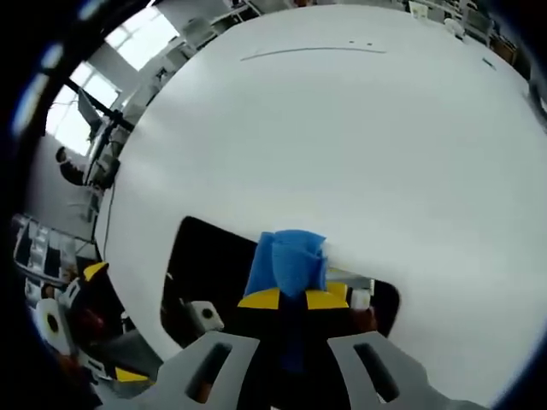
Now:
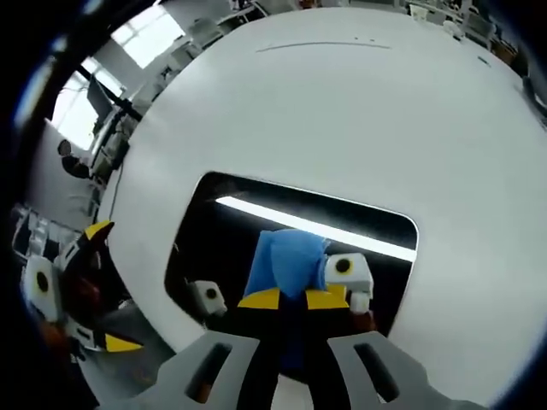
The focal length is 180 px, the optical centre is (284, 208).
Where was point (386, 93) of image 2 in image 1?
[385, 110]
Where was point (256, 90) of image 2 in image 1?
[245, 105]
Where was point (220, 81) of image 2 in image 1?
[211, 90]
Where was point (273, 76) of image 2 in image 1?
[263, 87]
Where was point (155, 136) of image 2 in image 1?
[148, 148]
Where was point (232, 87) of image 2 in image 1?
[221, 99]
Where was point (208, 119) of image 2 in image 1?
[197, 136]
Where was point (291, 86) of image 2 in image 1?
[280, 101]
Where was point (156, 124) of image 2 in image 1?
[149, 134]
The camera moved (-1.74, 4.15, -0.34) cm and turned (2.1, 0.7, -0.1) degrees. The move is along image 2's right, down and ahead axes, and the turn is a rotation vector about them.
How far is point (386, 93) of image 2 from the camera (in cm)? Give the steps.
Match in image 1: (385, 110)
Lens distortion: too large to triangulate
Depth ~ 16.6 cm
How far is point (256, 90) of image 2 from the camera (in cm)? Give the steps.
Match in image 1: (245, 105)
Lens distortion: too large to triangulate
Depth ~ 23.8 cm
